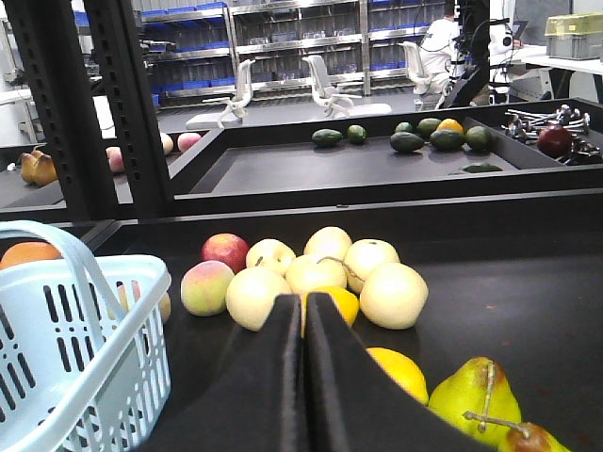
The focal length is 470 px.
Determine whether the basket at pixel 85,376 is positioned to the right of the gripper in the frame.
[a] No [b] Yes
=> a
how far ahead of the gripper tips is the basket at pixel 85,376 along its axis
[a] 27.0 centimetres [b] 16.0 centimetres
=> b
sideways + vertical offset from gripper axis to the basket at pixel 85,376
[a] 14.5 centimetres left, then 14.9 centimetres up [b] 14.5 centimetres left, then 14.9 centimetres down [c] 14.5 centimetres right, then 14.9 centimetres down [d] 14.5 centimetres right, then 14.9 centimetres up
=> b
